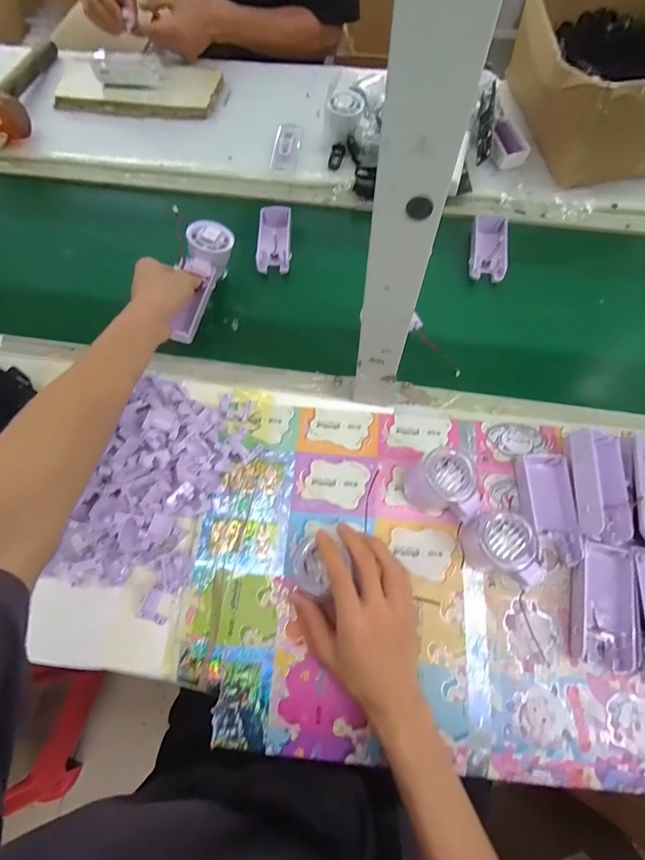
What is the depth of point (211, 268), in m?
0.479
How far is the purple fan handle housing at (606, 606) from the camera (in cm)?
38.1
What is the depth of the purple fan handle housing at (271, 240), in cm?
57.6
